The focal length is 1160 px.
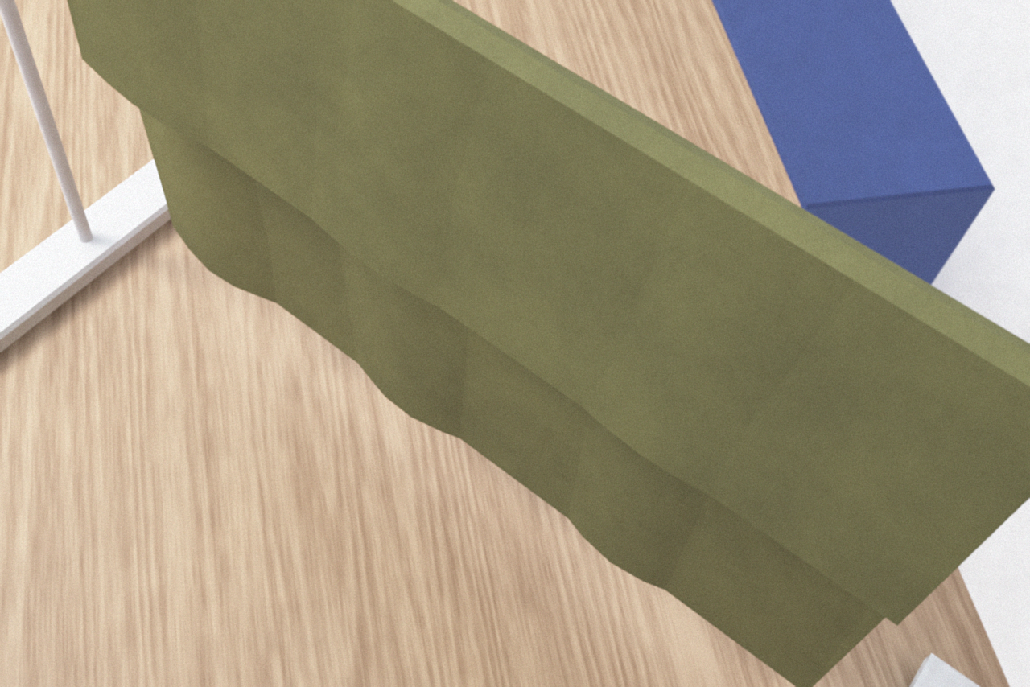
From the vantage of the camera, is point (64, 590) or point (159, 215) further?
point (159, 215)

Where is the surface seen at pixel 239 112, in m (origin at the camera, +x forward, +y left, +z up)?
(0.381, 0.090, 0.076)

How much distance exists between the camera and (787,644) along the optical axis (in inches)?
16.78

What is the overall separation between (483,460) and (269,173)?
19.9 centimetres

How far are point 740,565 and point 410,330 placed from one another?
0.148 meters

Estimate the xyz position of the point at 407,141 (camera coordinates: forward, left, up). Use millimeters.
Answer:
(331, 31, 58)

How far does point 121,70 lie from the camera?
0.408m

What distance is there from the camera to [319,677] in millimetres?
481

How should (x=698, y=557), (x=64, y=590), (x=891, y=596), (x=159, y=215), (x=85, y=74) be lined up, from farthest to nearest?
(x=85, y=74), (x=159, y=215), (x=64, y=590), (x=698, y=557), (x=891, y=596)

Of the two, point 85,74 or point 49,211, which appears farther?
point 85,74

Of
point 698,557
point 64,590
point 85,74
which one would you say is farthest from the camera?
point 85,74

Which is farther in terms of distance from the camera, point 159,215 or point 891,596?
point 159,215

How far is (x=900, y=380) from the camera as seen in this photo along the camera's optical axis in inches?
10.71

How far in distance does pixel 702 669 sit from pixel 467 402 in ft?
0.519

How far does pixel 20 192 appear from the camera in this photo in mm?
604

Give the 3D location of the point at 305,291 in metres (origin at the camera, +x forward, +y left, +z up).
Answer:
(0.490, 0.089, 0.022)

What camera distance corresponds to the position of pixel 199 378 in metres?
0.554

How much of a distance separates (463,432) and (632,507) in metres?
0.091

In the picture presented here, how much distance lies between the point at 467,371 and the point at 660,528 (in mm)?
93

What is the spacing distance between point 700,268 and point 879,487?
7.5cm

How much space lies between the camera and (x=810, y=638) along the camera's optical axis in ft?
1.350

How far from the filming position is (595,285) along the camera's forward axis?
0.321 m

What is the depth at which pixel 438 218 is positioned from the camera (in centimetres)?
34.7
